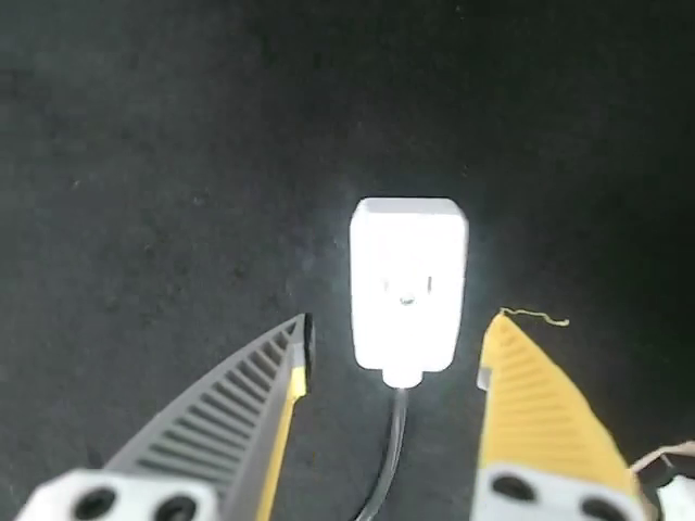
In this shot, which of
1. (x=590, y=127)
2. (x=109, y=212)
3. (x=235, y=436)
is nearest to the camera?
(x=235, y=436)

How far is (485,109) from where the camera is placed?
0.491 ft

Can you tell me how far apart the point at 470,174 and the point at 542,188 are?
2.2 centimetres

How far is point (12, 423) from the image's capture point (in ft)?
0.77

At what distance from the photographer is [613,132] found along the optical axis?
14.6 cm

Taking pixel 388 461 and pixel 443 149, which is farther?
pixel 388 461

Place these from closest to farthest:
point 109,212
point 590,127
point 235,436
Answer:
point 235,436, point 590,127, point 109,212

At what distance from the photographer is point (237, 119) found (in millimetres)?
164

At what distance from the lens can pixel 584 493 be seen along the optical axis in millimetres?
81

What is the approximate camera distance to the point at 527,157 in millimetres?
152

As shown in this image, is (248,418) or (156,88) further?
(156,88)

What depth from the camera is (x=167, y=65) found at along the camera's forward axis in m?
0.16

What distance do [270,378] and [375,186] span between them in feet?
0.26

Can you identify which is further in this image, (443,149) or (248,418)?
(443,149)

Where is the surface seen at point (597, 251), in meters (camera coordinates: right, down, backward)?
(0.081, -0.004, -0.158)

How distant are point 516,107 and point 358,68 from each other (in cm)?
4.9

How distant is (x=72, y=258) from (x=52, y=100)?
6.1 centimetres

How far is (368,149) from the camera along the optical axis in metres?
0.16

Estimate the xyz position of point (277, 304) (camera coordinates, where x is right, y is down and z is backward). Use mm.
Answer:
(-26, 16, -185)

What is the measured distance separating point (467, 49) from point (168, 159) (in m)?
0.11

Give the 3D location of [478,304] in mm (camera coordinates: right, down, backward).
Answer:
(46, 14, -172)

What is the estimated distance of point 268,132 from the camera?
0.16 metres

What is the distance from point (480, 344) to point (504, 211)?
5.0 centimetres
